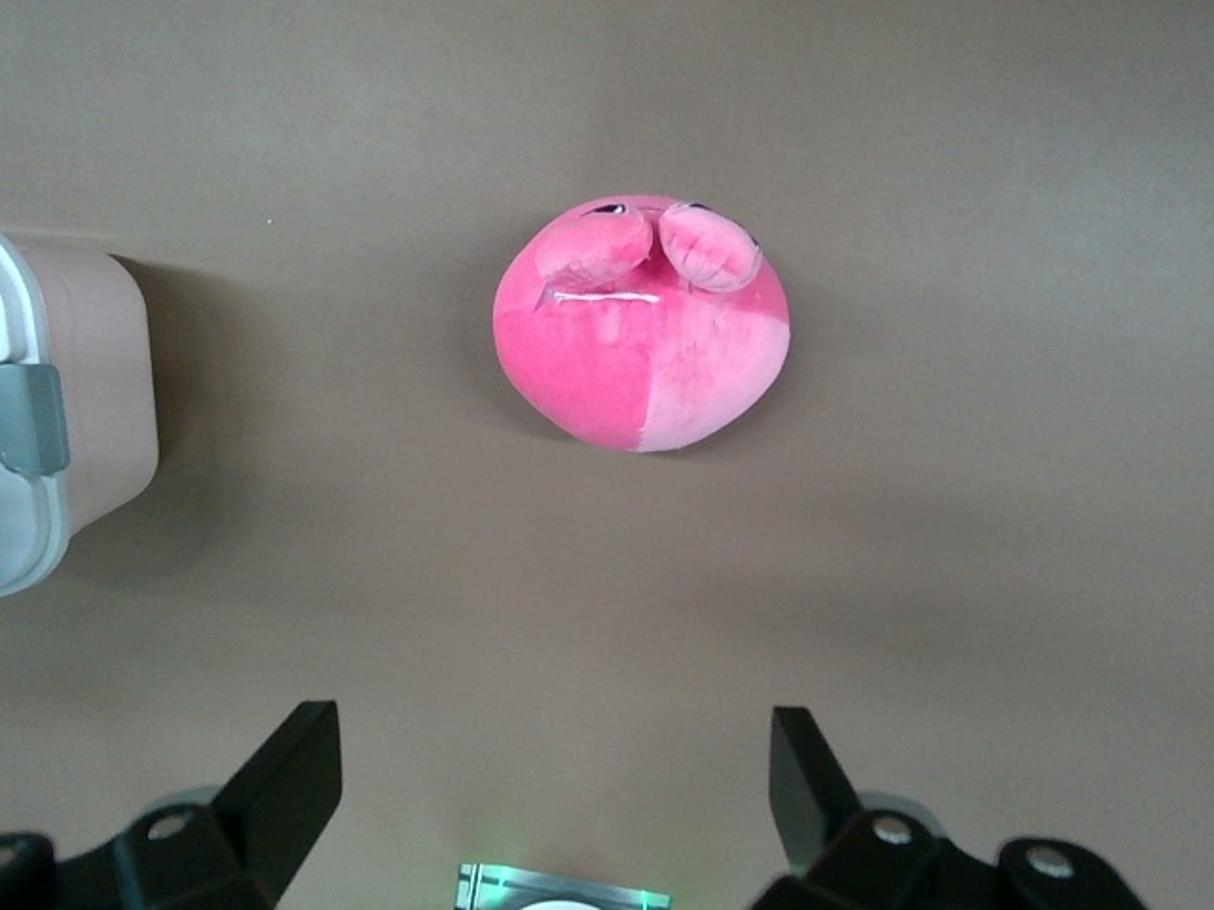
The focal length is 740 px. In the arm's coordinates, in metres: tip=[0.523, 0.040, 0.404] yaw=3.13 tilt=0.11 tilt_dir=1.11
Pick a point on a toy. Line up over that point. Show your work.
Toy: at (642, 308)
Going straight down, the gripper lands at: (614, 447)
Error right in the picture ≈ 0.017 m
Error up in the picture ≈ 0.086 m
Picture right, in the arm's axes = (cos(yaw), sin(yaw)) = (cos(3.13), sin(3.13)) = (-1.000, 0.012)
Picture up, in the arm's axes = (-sin(yaw), cos(yaw)) = (-0.012, -1.000)
Move = error right · picture right + error up · picture up = 0.017 · (-1.000, 0.012) + 0.086 · (-0.012, -1.000) = (-0.018, -0.086) m
Goal = tip + move = (0.523, 0.040) + (-0.018, -0.086) = (0.505, -0.046) m
Distance to move = √((-0.018)² + (-0.086)²) = 0.088 m
Already lined up (within 0.02 m)? 0.088 ≥ 0.02, so no
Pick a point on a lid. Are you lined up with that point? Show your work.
Lid: at (35, 522)
Going straight down, the gripper lands at: (614, 447)
Error right in the picture ≈ -0.341 m
Error up in the picture ≈ -0.035 m
Picture right, in the arm's axes = (cos(yaw), sin(yaw)) = (cos(3.13), sin(3.13)) = (-1.000, 0.012)
Picture up, in the arm's axes = (-sin(yaw), cos(yaw)) = (-0.012, -1.000)
Move = error right · picture right + error up · picture up = -0.341 · (-1.000, 0.012) + (-0.035) · (-0.012, -1.000) = (0.341, 0.031) m
Goal = tip + move = (0.523, 0.040) + (0.341, 0.031) = (0.864, 0.071) m
Distance to move = √(0.341² + 0.031²) = 0.342 m
Lined up (within 0.02 m)? 0.342 ≥ 0.02, so no
